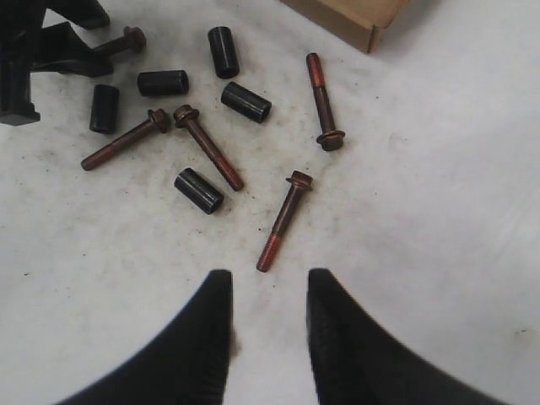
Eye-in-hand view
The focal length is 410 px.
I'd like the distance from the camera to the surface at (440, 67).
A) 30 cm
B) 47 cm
A
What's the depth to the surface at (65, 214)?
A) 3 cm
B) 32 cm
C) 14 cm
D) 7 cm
B
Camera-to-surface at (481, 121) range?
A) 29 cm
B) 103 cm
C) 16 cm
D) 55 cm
A
